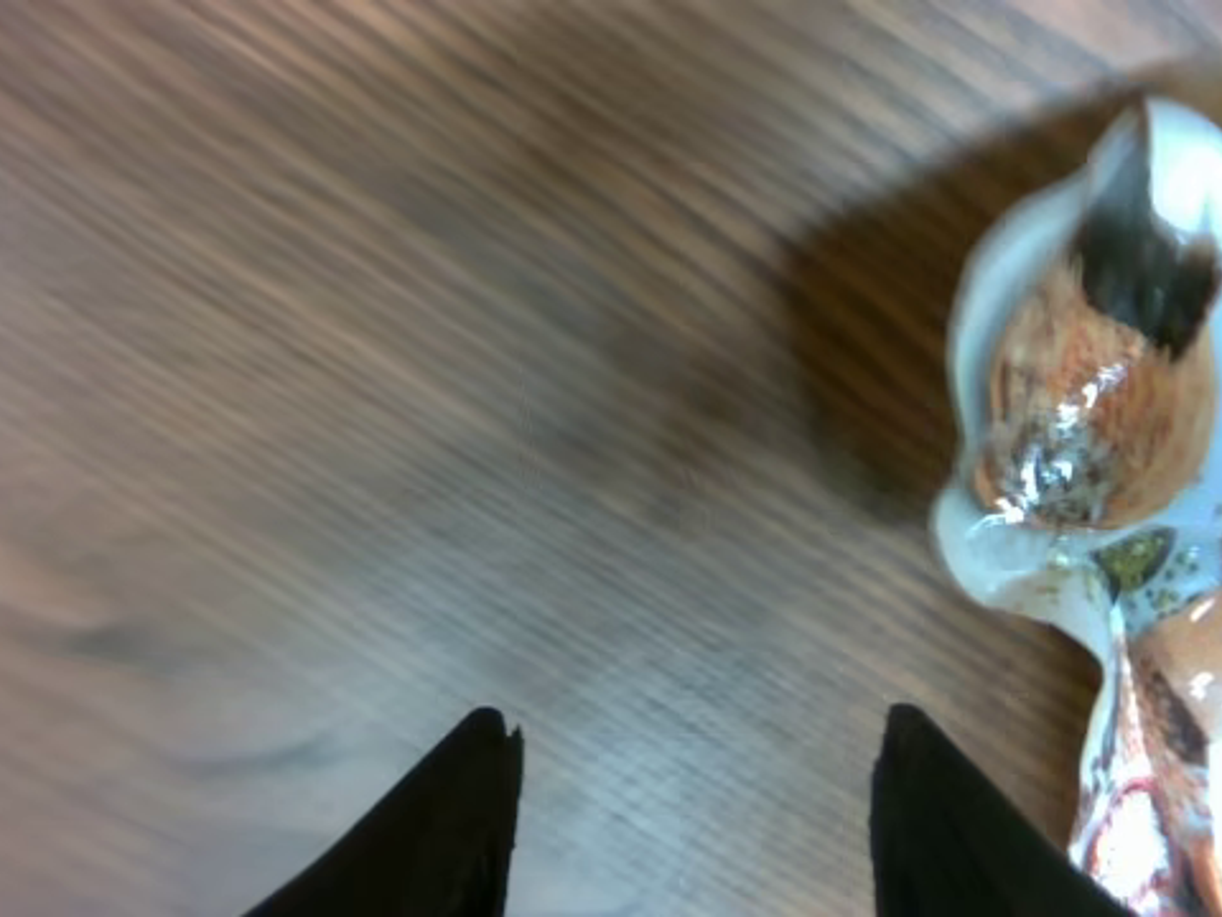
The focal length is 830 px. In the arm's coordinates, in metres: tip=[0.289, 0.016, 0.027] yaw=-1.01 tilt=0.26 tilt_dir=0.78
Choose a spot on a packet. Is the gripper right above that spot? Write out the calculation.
Packet: pixel (1215, 505)
Spot straight below the gripper: (691, 624)
Offset right in the image ≈ 0.062 m
Offset up in the image ≈ 0.029 m
Image right, in the arm's axes = (cos(yaw), sin(yaw)) = (cos(-1.01), sin(-1.01)) = (0.532, -0.847)
Image up, in the arm's axes = (-sin(yaw), cos(yaw)) = (0.847, 0.532)
Move = offset right × image right + offset up × image up = 0.062 × (0.532, -0.847) + 0.029 × (0.847, 0.532) = (0.058, -0.037) m
Goal = tip + move = (0.289, 0.016) + (0.058, -0.037) = (0.347, -0.021) m
Distance to move = √(0.058² + (-0.037)²) = 0.069 m
Lined up (within 0.02 m)? 0.069 ≥ 0.02, so no
